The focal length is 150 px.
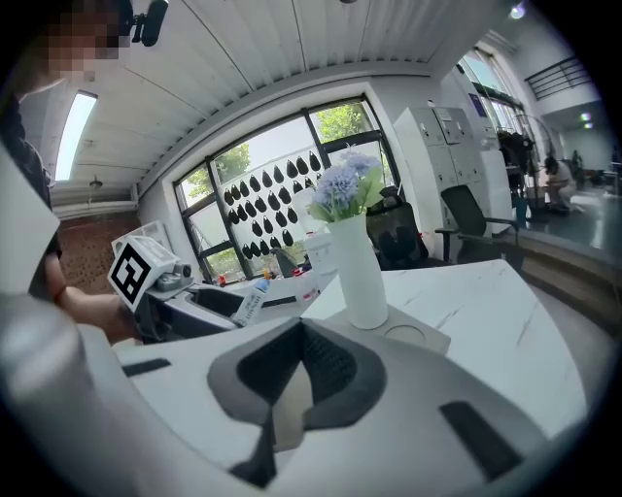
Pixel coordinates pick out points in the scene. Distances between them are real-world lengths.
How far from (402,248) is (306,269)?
1.199 metres

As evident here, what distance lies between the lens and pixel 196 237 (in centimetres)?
239.1

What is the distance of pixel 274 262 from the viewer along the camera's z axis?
81.81 inches

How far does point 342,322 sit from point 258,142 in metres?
2.536

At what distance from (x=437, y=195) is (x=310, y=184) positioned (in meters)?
1.544

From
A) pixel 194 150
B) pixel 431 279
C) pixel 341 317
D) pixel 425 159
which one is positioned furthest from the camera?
pixel 194 150

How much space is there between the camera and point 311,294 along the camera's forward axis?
1671 mm

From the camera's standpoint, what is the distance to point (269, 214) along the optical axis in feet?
6.992

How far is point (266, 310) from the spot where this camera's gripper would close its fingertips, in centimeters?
223.7

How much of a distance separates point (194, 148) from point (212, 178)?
1.840 feet

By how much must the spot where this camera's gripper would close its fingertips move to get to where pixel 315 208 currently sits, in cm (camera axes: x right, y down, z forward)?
(2.2, -12.0, 13.6)

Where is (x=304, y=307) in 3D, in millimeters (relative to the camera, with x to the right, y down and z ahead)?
(-23, 722, 1713)

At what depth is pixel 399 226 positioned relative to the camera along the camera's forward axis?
1.185 metres

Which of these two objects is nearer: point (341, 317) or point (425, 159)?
point (341, 317)

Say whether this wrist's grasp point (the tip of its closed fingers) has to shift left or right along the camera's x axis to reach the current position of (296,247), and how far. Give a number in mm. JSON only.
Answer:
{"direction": "left", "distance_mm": 139}

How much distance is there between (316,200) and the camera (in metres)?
0.229

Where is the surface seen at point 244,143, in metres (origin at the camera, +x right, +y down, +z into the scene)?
(-0.977, -1.653, 1.926)

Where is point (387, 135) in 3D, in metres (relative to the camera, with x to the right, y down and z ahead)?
(1.092, -1.527, 1.554)

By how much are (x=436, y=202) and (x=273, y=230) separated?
2.091 meters

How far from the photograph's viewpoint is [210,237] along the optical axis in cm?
236.8

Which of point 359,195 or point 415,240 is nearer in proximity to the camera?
point 359,195

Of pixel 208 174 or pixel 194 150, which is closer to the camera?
pixel 194 150

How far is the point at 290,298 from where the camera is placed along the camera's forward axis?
6.793 ft

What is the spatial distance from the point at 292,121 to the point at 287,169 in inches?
30.19

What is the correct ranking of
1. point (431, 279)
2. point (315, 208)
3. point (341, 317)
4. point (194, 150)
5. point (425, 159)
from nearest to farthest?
1. point (315, 208)
2. point (341, 317)
3. point (431, 279)
4. point (425, 159)
5. point (194, 150)

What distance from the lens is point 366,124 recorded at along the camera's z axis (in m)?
1.716

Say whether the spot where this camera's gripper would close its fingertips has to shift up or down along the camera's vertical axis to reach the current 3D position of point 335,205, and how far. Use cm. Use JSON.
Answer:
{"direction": "up", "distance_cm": 11.6}
